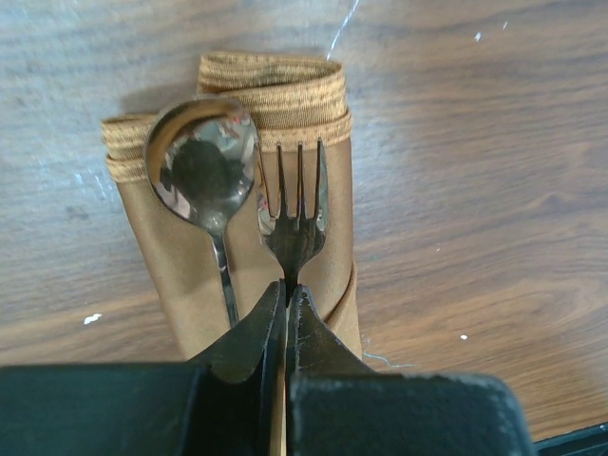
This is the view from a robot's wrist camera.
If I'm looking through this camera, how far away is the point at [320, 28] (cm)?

The depth at the point at [320, 28] is 13.4 centimeters.

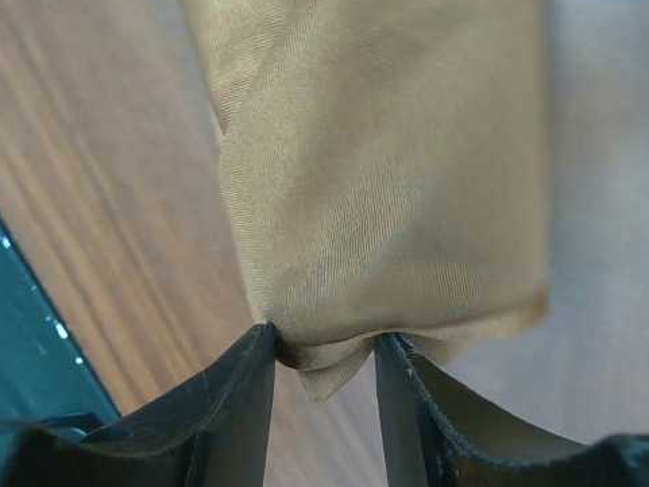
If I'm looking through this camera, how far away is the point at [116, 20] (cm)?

The depth at the point at [116, 20] is 16.1 centimeters.

